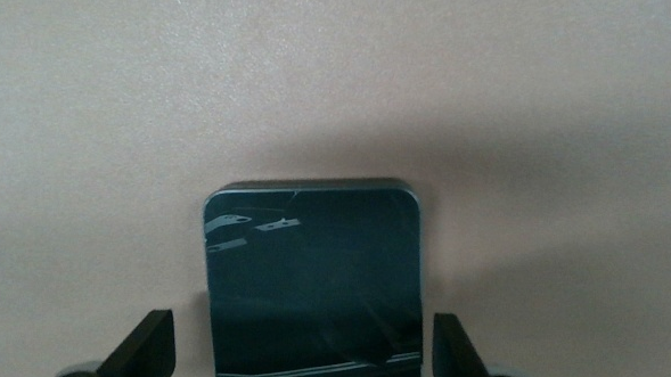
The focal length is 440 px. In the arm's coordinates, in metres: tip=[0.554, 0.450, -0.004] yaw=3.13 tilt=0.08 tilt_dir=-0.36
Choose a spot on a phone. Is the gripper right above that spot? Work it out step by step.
Phone: pixel (312, 298)
Where the gripper would land: (307, 323)
Gap right in the image ~ 0.004 m
Gap up in the image ~ 0.015 m
Image right, in the arm's axes = (cos(yaw), sin(yaw)) = (cos(3.13), sin(3.13)) = (-1.000, 0.012)
Image up, in the arm's axes = (-sin(yaw), cos(yaw)) = (-0.012, -1.000)
Move = gap right * image right + gap up * image up = 0.004 * (-1.000, 0.012) + 0.015 * (-0.012, -1.000) = (-0.004, -0.015) m
New position = tip + move = (0.554, 0.450) + (-0.004, -0.015) = (0.550, 0.435) m
Length of the move = sqrt((-0.004)**2 + (-0.015)**2) = 0.016 m
Lined up (within 0.02 m)? 0.016 < 0.02, so yes
